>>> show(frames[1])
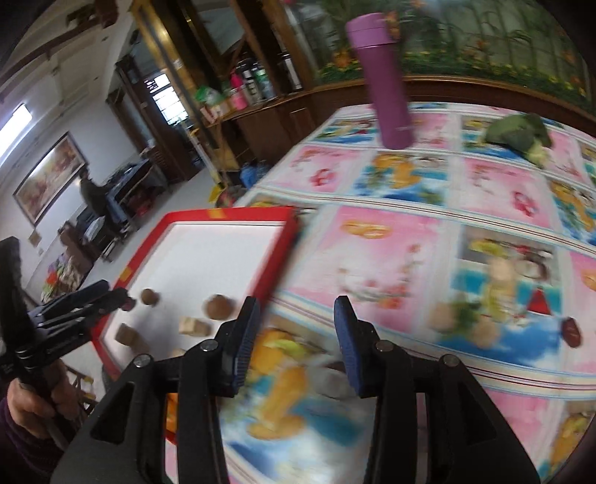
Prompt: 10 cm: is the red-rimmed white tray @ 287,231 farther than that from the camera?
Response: Yes

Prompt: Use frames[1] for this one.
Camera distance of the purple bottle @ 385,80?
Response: It's roughly 24.7 cm from the lens.

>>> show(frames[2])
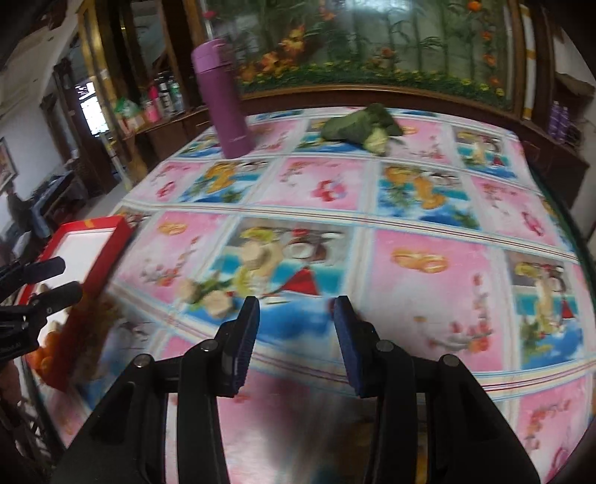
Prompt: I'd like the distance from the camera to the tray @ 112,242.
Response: About 23.7 cm.

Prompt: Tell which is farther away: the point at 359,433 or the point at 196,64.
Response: My answer is the point at 196,64.

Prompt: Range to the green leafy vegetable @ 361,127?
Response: Roughly 31.1 cm from the viewpoint.

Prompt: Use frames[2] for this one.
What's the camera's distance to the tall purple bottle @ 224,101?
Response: 31.4 cm, roughly.

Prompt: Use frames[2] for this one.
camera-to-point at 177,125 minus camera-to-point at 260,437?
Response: Estimated 110.1 cm.

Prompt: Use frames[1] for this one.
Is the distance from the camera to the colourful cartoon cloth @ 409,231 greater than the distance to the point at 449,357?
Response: Yes

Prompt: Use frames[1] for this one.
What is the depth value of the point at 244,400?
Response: 15.4 cm.

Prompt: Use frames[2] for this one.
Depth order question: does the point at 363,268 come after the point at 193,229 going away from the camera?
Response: No

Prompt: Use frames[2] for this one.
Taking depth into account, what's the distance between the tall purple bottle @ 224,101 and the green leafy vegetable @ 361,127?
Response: Roughly 22.9 cm.

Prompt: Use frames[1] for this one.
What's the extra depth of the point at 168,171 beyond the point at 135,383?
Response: Looks like 342.1 cm.

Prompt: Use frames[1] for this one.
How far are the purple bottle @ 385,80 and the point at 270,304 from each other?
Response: 33.3 cm

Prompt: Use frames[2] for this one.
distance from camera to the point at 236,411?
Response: The camera is 12.0 cm from the point at 236,411.

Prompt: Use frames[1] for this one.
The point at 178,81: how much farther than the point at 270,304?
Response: 130.7 cm.

